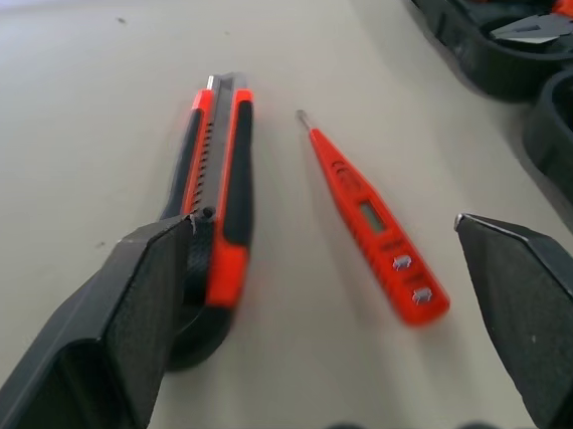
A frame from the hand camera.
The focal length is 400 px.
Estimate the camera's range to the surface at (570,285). 6.4 cm
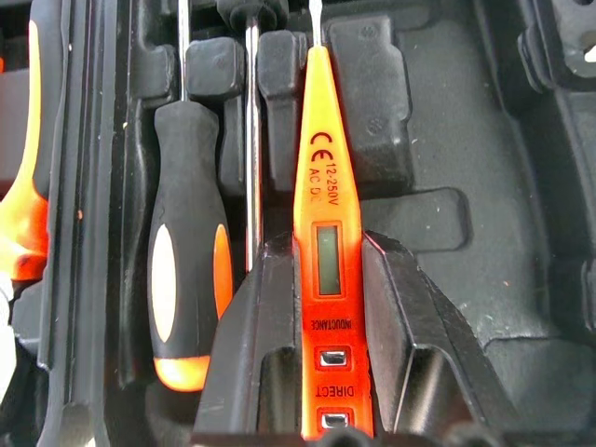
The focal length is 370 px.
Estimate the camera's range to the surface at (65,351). 10.1 cm
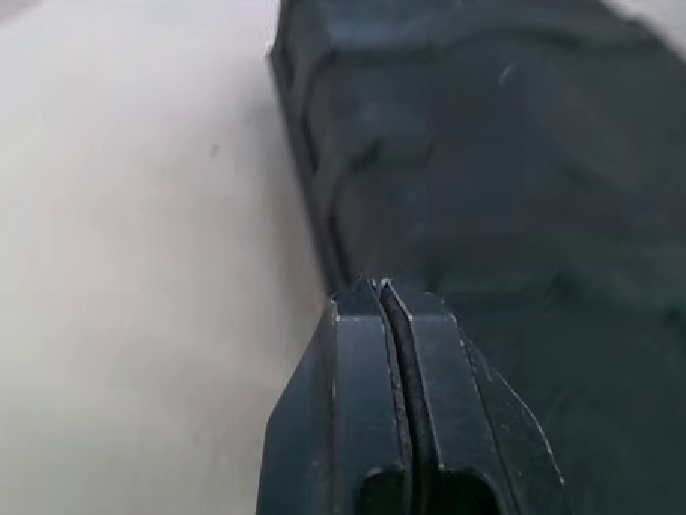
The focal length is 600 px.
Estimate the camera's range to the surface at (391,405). 6.3 cm
